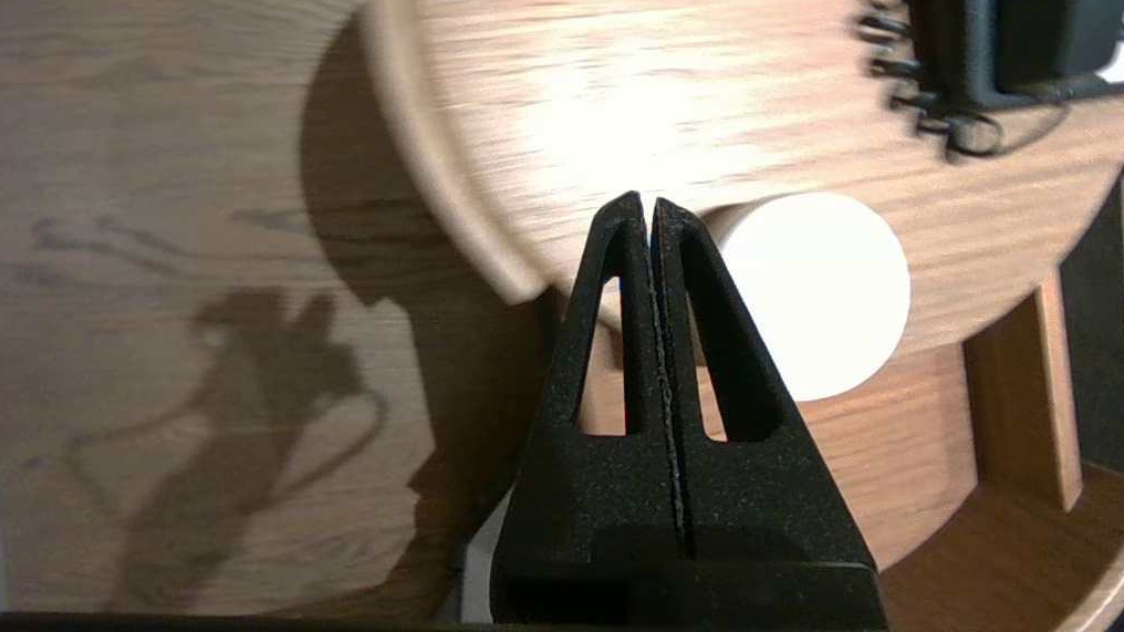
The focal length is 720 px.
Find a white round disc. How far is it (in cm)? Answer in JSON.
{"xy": [811, 248], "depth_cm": 26.6}
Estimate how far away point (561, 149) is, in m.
0.314
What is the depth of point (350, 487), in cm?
85.9
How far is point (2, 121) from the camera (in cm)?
76.0
